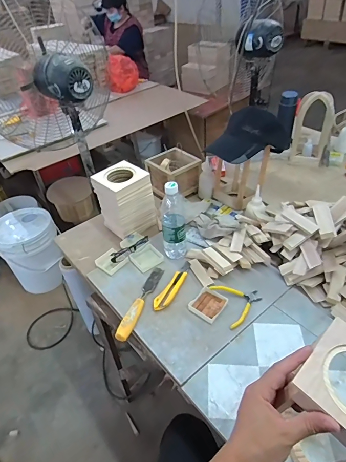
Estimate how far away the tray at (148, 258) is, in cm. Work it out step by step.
Edge pixels: (134, 265), (157, 250)
Actual size across the view: about 8.0 cm
Apparent size = sqrt((157 - 134)^2 + (265 - 250)^2) = 27 px
Focal length: about 320 px
Depth = focal length * actual size / apparent size = 320 * 8.0 / 27 = 94.8 cm
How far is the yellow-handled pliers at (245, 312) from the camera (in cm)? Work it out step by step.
Edge pixels: (211, 285), (234, 329)
Actual size across the view: about 12.1 cm
Apparent size = sqrt((234 - 211)^2 + (329 - 285)^2) = 50 px
Depth = focal length * actual size / apparent size = 320 * 12.1 / 50 = 77.4 cm
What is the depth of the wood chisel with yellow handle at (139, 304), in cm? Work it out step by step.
Edge pixels: (158, 268), (118, 341)
Actual size across the view: about 20.7 cm
Apparent size = sqrt((158 - 118)^2 + (341 - 268)^2) = 83 px
Depth = focal length * actual size / apparent size = 320 * 20.7 / 83 = 79.8 cm
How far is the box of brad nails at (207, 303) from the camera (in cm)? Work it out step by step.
Edge pixels: (196, 297), (220, 313)
Actual size across the view: about 7.2 cm
Apparent size = sqrt((220 - 196)^2 + (313 - 297)^2) = 29 px
Depth = focal length * actual size / apparent size = 320 * 7.2 / 29 = 79.4 cm
